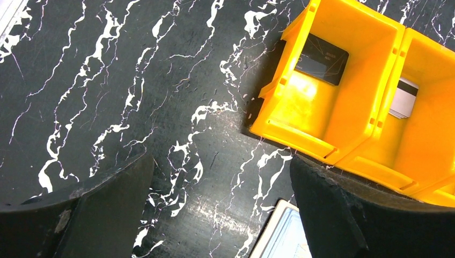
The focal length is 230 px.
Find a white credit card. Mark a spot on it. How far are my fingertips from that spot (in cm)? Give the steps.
Where the fingertips would meet: at (219, 159), depth ~ 14.9 cm
White credit card: at (403, 101), depth ~ 34.7 cm
Ahead = object depth - fingertip depth = 34.7 - 14.9 = 19.8 cm
Right of the fingertips ~ 27.6 cm
Down from the fingertips ~ -6.2 cm
Straight-line distance = sqrt(ahead**2 + right**2 + down**2) = sqrt(19.8**2 + 27.6**2 + (-6.2)**2) = 34.5 cm
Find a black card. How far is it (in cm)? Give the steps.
Pixel: (323, 59)
Opposite edges: (316, 77), (330, 43)
Size in pixels = sqrt((330 - 316)**2 + (77 - 43)**2) = 37 px
Physical size ~ 5.4 cm
Distance = focal length * physical size / size in pixels = 230 * 5.4 / 37 = 33.6 cm
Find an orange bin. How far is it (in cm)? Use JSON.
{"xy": [318, 115], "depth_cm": 33.0}
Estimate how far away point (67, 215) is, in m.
0.069
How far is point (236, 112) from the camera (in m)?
0.315
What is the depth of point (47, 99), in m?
0.281
